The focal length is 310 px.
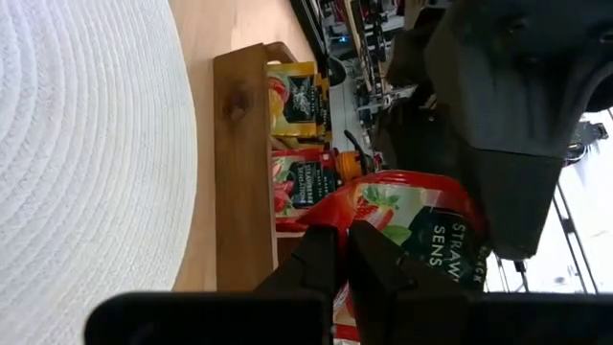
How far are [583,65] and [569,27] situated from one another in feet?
0.039

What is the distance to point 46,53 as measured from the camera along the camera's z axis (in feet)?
0.445

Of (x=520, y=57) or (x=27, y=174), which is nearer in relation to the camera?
(x=520, y=57)

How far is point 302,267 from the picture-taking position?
0.219 ft

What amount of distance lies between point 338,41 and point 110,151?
318.0 cm

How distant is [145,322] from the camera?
35mm

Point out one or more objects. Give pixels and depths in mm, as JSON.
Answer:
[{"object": "sachet", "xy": [421, 225], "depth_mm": 102}]

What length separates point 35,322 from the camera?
0.119 meters

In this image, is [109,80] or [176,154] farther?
[176,154]

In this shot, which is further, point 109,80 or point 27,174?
point 109,80

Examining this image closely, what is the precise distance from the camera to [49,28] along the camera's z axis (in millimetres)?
138

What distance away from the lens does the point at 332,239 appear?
8.5 cm

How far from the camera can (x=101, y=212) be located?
0.492 feet

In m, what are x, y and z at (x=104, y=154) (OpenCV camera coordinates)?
(-0.104, -0.010, 0.156)

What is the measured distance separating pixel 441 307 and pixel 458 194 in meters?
0.069

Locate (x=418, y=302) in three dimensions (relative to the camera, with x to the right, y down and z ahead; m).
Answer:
(0.018, 0.021, 0.049)

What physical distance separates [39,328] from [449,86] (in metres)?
0.175

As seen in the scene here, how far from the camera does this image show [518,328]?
36 millimetres
